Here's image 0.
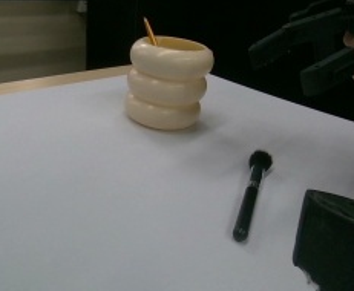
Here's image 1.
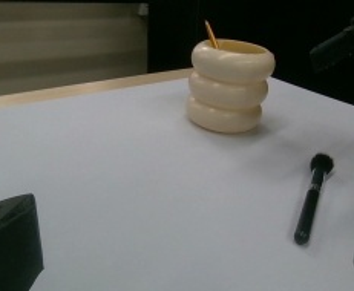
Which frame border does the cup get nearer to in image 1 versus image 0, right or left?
right

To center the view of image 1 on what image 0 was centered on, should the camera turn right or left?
right

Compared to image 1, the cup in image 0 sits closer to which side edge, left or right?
left

